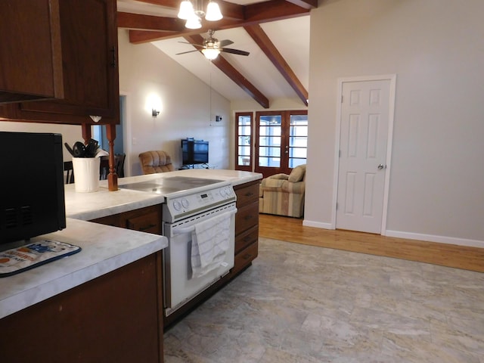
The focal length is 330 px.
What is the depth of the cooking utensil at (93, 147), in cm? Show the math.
Edge pixels: (91, 138), (91, 157)
Physical size: about 11.8 cm
Apparent size = 157 - 138 = 19 px
Distance = focal length * physical size / apparent size = 330 * 11.8 / 19 = 204.9 cm
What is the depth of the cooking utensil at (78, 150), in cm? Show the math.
Edge pixels: (78, 141), (78, 157)
Physical size: about 9.8 cm
Apparent size = 157 - 141 = 16 px
Distance = focal length * physical size / apparent size = 330 * 9.8 / 16 = 202.1 cm
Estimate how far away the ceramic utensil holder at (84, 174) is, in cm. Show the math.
Edge pixels: (86, 157), (86, 192)
Physical size: about 21.7 cm
Apparent size = 192 - 157 = 35 px
Distance = focal length * physical size / apparent size = 330 * 21.7 / 35 = 204.6 cm
